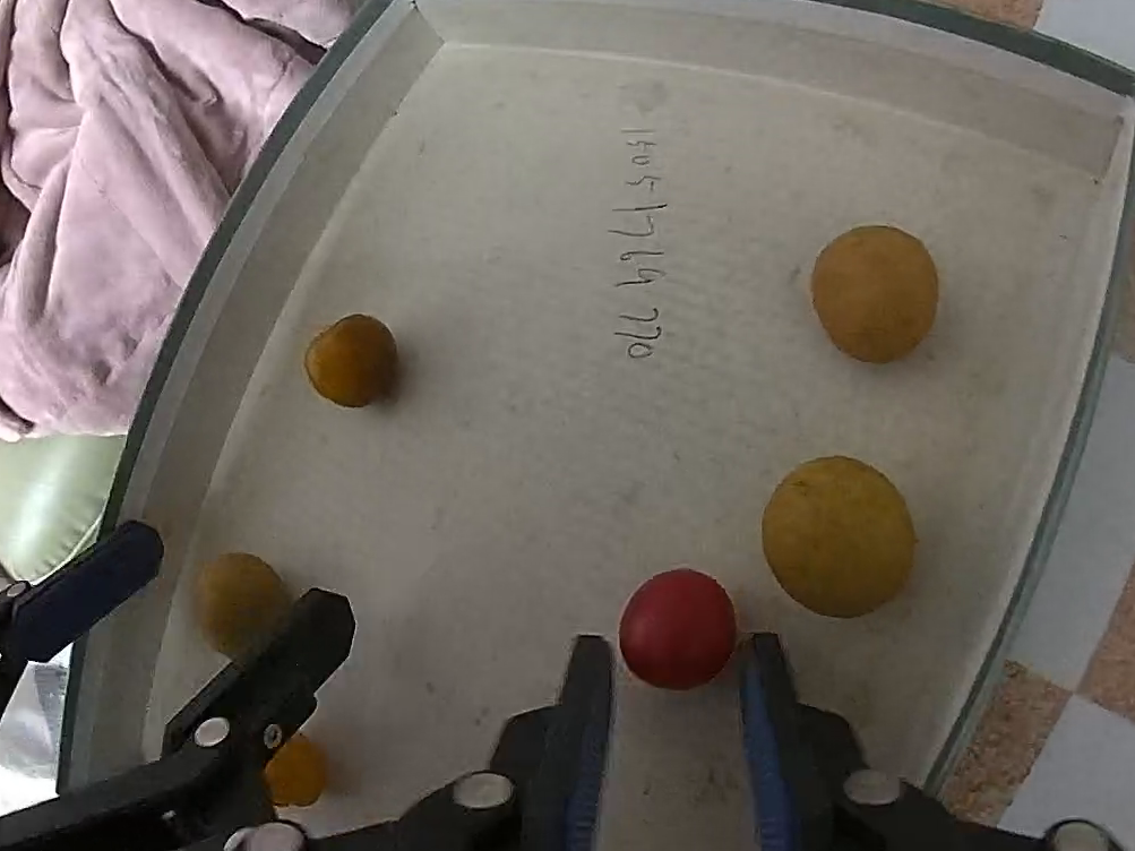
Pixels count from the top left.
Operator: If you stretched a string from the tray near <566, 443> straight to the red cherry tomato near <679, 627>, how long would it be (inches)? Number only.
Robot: 2.0
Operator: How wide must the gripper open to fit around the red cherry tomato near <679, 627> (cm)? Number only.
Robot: 2.0
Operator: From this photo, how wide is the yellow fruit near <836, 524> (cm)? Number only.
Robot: 2.5
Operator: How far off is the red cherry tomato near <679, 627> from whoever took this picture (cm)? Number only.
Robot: 11.4
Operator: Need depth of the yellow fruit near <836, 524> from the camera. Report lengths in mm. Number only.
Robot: 108
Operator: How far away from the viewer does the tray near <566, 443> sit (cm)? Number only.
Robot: 14.6
